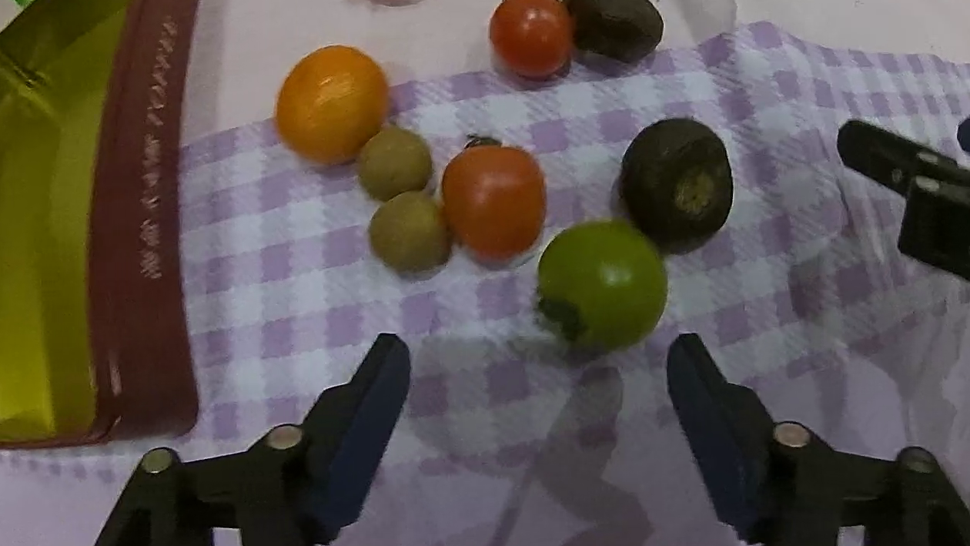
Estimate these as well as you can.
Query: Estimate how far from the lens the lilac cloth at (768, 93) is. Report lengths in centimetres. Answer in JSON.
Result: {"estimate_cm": 16.4}
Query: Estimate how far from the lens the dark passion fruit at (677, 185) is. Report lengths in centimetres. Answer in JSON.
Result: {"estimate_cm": 13.6}
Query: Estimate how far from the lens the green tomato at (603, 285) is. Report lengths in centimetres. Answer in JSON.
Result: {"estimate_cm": 11.9}
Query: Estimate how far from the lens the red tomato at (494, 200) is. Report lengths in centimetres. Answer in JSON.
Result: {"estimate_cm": 12.9}
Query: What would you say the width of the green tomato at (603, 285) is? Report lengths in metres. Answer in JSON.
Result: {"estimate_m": 0.036}
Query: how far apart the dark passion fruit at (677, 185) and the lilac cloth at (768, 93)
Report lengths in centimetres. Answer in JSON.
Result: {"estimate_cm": 6.7}
